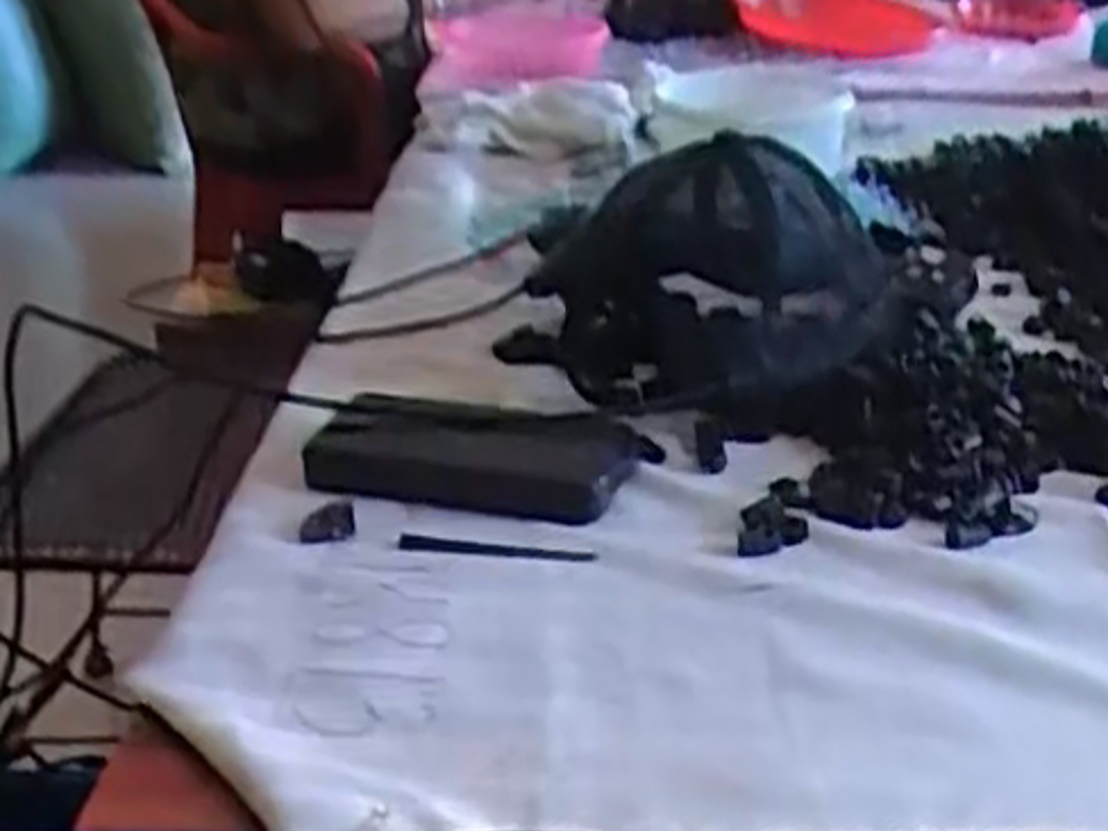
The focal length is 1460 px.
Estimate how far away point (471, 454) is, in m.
0.734
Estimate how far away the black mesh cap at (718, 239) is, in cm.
86.0
